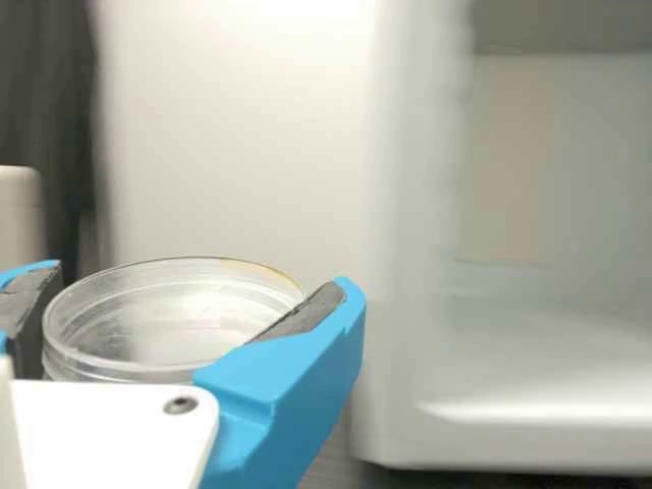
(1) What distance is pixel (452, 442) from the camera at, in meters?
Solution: 0.268m, roughly.
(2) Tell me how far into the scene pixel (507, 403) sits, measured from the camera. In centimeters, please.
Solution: Roughly 27.5cm from the viewpoint.
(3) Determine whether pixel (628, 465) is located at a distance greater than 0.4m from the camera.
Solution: No.
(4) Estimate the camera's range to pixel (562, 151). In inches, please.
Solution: Maybe 19.2in.
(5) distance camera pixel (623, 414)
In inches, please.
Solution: The depth is 10.3in.
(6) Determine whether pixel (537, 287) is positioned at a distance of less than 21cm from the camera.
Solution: No.
